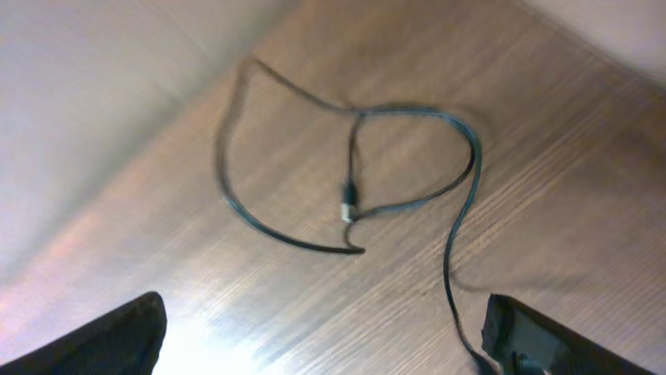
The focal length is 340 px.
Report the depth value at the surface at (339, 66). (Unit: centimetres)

31.4 centimetres, roughly.

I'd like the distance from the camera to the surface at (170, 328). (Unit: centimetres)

It's about 30.3 centimetres away.

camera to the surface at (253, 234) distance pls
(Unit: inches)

Somewhere near 11.8 inches.

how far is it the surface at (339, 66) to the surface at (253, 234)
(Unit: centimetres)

Approximately 17.4 centimetres.

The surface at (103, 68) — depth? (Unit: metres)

It's roughly 0.281 metres from the lens.

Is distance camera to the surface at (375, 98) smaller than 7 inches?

no

